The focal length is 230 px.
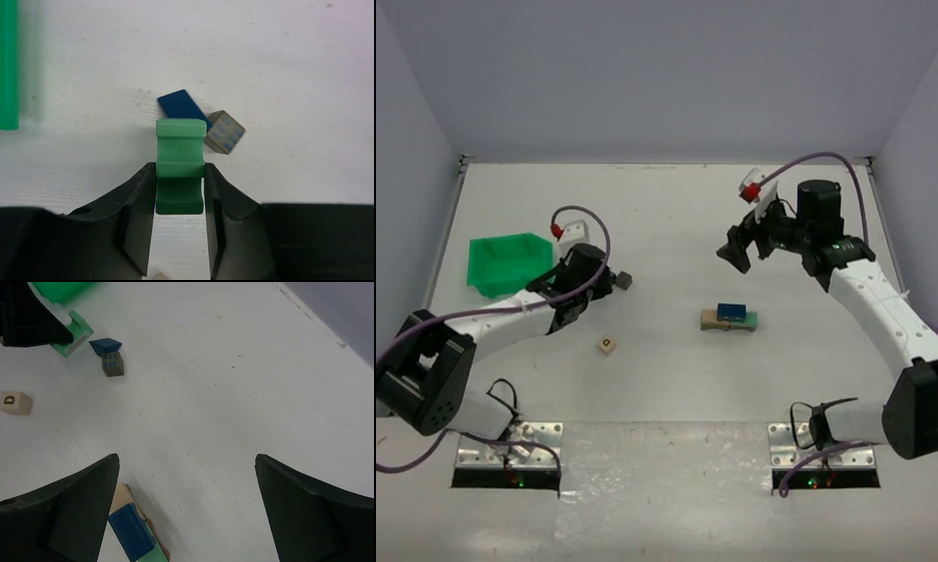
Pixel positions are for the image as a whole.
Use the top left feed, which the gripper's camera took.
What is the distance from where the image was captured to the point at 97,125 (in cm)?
20.1

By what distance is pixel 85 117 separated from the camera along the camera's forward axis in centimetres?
19.8

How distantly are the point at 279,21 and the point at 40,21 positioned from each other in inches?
9.15

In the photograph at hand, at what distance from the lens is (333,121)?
269 mm

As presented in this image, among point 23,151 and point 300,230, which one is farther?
point 23,151

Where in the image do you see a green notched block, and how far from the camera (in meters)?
[180, 140], 0.145 meters

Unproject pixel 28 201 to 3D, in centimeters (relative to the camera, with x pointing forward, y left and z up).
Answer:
(18.8, 13.6, -4.9)

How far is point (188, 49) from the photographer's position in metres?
0.221

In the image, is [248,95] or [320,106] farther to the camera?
[320,106]

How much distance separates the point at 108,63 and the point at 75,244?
0.183 metres

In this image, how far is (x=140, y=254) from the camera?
0.100m

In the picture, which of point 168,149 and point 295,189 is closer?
point 168,149

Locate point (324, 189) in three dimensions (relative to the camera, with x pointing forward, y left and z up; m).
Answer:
(0.270, -0.160, -0.057)

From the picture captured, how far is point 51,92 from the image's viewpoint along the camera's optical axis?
19.1 centimetres

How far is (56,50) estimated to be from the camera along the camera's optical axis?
0.629 feet

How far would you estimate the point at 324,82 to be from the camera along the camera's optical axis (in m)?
0.264

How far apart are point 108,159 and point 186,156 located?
0.093 meters

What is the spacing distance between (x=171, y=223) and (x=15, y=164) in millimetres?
144
